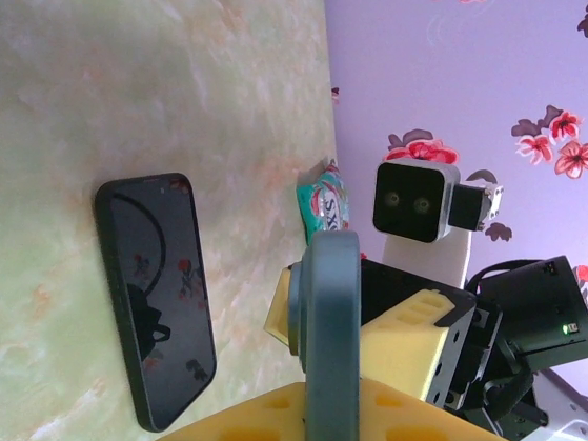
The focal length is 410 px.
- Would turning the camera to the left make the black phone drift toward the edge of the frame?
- no
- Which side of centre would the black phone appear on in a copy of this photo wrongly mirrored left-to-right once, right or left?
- right
